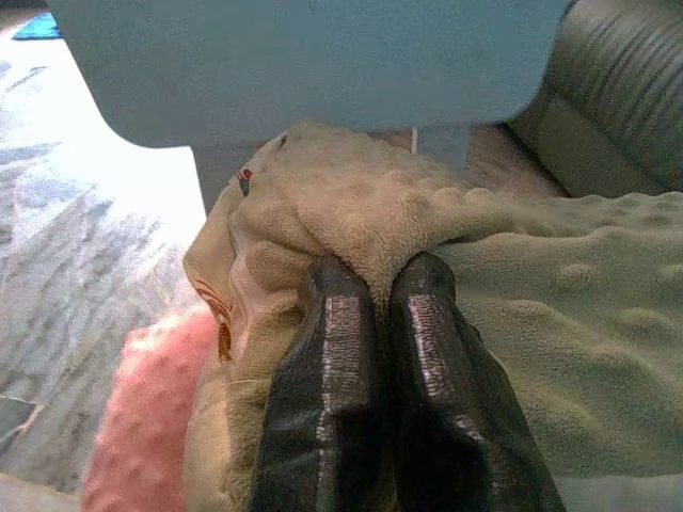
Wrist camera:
Comparing the spot at pixel 339,281 and the spot at pixel 301,204, the more distant object is the spot at pixel 301,204.
Measured from the camera, the farther of the spot at pixel 145,277 and the spot at pixel 441,139 is the spot at pixel 145,277.
Checking the spot at pixel 155,246 against the spot at pixel 169,66, the one with less depth is the spot at pixel 169,66.
